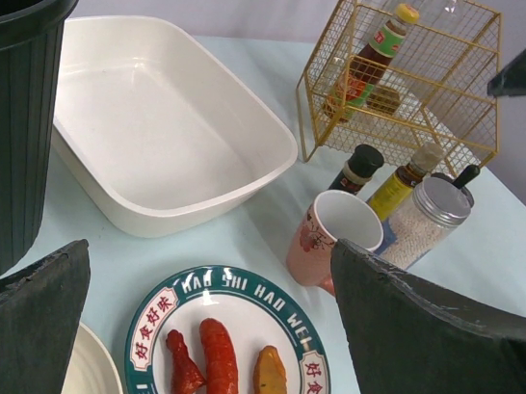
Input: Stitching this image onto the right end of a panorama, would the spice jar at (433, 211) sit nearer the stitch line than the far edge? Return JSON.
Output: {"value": "no"}
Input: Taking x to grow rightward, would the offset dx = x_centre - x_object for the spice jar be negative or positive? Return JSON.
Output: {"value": "negative"}
